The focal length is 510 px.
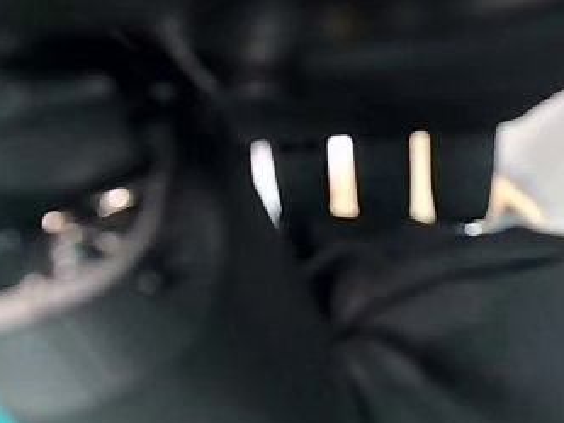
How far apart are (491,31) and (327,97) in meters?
0.022

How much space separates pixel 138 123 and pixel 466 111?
4.4 centimetres

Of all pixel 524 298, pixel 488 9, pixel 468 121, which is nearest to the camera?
pixel 488 9

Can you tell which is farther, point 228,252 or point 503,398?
point 503,398

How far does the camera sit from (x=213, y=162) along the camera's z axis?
66mm

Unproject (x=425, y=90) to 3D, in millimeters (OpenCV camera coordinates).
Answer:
(19, -16, 65)

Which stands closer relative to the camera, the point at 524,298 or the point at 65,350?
the point at 65,350

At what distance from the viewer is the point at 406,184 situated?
4.38 inches

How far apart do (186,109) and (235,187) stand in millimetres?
11

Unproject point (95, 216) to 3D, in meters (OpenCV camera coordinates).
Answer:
(-0.021, 0.000, 0.066)

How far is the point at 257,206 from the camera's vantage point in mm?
71

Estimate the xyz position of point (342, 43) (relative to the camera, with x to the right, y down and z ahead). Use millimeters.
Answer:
(7, -19, 57)

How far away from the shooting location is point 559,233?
0.106 m

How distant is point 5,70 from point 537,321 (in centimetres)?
9.2

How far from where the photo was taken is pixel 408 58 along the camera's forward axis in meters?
0.058

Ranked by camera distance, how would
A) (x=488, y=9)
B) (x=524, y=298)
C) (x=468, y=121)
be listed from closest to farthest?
(x=488, y=9) < (x=468, y=121) < (x=524, y=298)

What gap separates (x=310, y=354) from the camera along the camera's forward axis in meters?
0.076

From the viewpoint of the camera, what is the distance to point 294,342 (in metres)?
0.074

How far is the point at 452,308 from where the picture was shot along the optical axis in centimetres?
9.7

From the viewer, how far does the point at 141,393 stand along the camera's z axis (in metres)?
0.062
